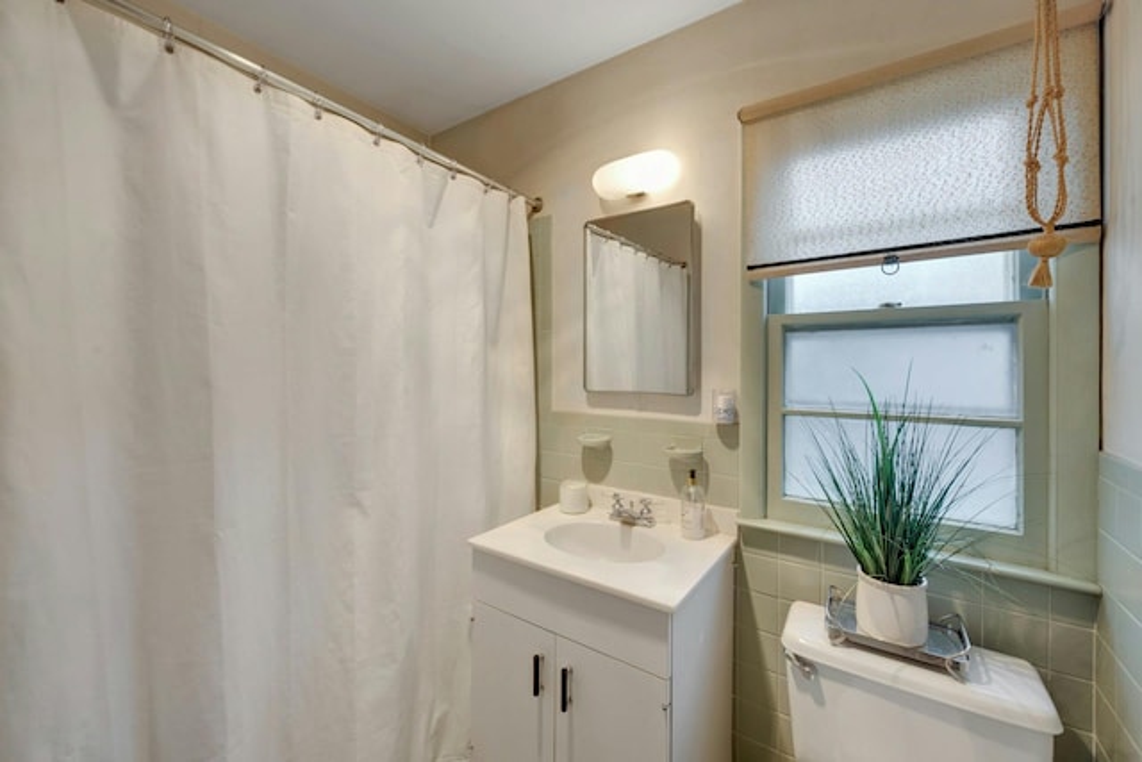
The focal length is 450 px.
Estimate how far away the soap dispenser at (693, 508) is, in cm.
136.7
